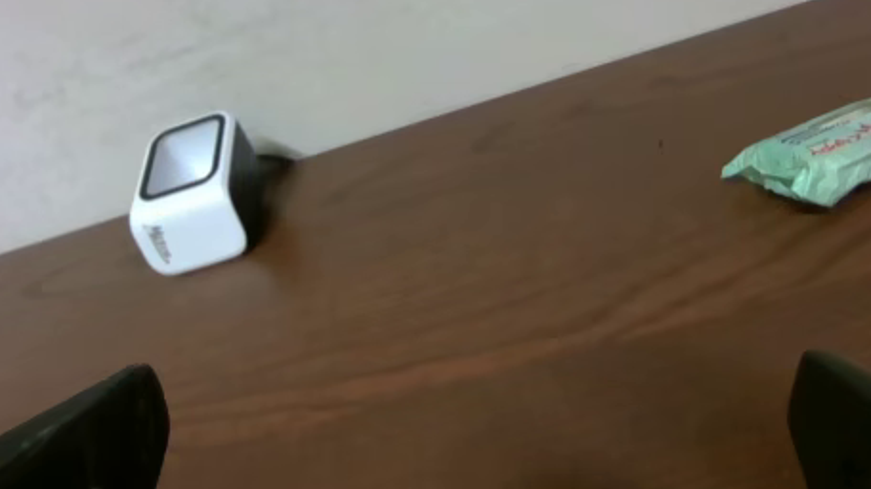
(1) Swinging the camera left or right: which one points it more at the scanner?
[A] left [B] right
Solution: A
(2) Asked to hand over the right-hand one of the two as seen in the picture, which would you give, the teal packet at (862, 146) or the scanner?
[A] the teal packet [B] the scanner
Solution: A
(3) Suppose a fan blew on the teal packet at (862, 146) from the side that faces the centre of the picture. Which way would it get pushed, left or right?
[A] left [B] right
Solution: B
